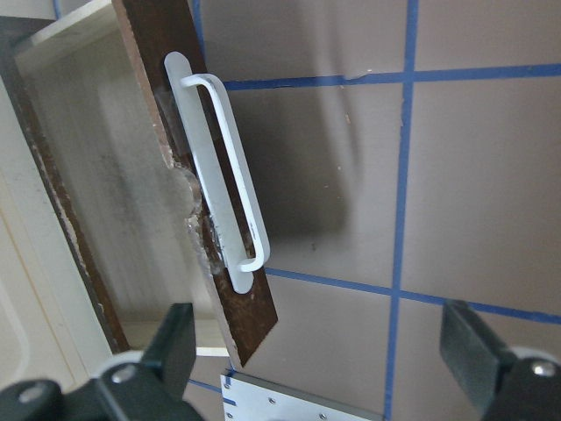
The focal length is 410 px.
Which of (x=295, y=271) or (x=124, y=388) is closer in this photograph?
(x=124, y=388)

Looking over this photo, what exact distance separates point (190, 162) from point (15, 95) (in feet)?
0.512

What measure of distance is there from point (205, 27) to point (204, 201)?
0.789ft

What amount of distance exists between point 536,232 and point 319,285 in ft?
0.797

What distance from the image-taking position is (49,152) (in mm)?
348

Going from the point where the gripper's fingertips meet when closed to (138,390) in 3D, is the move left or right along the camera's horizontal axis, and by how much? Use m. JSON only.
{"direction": "left", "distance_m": 0.046}

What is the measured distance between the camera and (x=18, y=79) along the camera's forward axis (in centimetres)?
33.4

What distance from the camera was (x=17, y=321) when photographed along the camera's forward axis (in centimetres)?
32.4

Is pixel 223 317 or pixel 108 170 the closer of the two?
pixel 223 317

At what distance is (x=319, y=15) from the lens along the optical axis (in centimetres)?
40.4

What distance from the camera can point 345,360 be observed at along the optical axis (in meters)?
0.532

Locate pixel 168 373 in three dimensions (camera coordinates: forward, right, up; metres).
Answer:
(0.113, -0.033, -0.045)

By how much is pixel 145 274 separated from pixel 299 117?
0.241m

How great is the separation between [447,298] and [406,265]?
55mm

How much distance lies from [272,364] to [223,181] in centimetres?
35.6

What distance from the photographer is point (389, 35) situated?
1.253 feet

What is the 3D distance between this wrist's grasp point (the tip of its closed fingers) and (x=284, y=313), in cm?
40.5

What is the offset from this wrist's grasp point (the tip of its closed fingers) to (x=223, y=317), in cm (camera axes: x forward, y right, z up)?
(17.3, -6.3, -4.9)

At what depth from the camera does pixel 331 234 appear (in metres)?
0.479

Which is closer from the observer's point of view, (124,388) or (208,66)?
(124,388)

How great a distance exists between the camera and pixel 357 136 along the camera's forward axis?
0.428 metres

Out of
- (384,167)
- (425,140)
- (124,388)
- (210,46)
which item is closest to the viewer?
(124,388)

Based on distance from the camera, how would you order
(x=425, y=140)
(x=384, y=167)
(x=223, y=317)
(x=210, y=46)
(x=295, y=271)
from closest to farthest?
(x=223, y=317), (x=425, y=140), (x=384, y=167), (x=210, y=46), (x=295, y=271)

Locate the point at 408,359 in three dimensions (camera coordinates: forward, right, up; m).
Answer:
(0.491, 0.144, -0.179)

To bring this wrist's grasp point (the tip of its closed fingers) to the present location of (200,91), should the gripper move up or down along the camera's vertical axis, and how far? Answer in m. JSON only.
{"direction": "up", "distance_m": 0.132}

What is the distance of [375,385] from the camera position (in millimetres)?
525

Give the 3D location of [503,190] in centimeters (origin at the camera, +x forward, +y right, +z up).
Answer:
(38.4, 20.2, 1.7)
